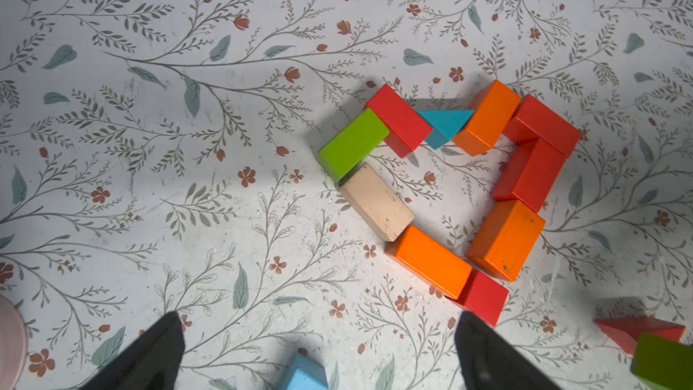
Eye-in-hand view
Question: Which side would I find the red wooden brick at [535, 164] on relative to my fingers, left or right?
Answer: right

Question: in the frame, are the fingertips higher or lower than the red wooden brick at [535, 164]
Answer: lower

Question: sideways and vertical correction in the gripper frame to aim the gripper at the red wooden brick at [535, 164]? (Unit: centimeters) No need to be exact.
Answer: 19 to the right and 2 down

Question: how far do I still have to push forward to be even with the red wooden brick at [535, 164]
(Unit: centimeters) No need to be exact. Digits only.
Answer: 16

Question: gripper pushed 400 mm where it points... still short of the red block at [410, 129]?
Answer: nope

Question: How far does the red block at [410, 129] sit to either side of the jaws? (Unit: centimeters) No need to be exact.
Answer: 8 to the right

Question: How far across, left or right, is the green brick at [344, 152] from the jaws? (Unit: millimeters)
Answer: 23 to the right

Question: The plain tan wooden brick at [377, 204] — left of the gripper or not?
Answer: nope

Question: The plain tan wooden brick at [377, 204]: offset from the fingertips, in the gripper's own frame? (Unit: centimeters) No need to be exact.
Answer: 5 to the right, 4 down and 13 forward

